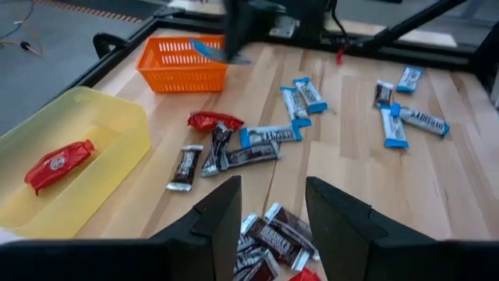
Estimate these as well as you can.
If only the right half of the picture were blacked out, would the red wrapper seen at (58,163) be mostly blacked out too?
no
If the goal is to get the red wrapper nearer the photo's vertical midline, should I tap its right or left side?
left
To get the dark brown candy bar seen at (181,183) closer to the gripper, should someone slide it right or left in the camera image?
right
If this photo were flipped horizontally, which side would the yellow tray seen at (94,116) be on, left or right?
right
